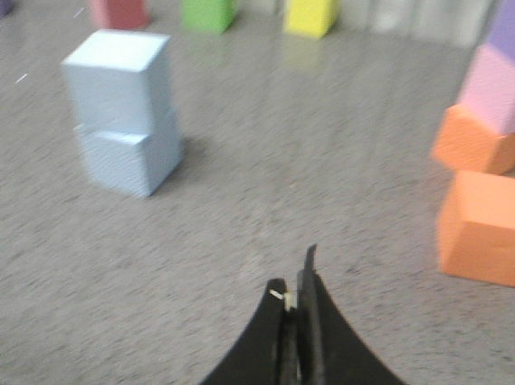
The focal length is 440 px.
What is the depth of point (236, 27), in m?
0.689
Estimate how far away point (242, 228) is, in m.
0.380
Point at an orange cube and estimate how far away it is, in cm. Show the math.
Pixel: (495, 224)
Opposite edges: (486, 281), (506, 177)
Size in the image = sqrt((506 - 486)^2 + (281 - 177)^2) = 106 px
Actual size: about 8.3 cm
Distance from the camera = focal length * actual size / size in the image = 440 * 8.3 / 106 = 34.5 cm
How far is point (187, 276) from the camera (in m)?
0.340
